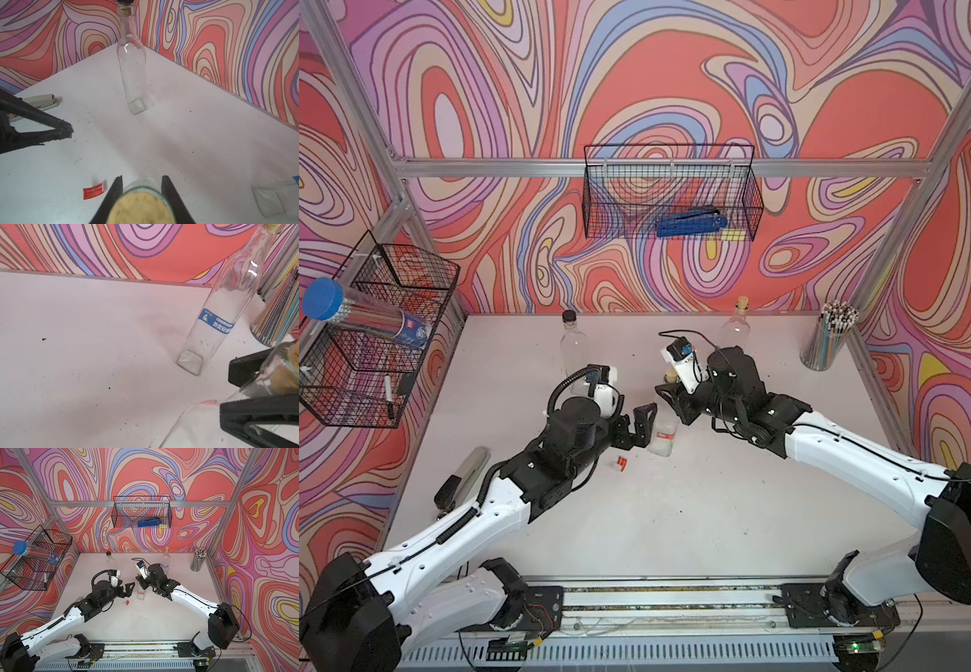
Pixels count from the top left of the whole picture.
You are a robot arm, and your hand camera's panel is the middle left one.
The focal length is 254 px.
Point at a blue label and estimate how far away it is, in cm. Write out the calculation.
Location: (217, 321)
Edges: (201, 312), (230, 330)
Size in the image = √((230 - 201)² + (330 - 312)²) = 34 px
True size ≈ 5.2 cm
Depth = focal length · true size / size in the image = 254 · 5.2 / 34 = 38.8 cm
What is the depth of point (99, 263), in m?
0.546
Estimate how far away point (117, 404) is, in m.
0.369
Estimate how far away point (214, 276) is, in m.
0.719
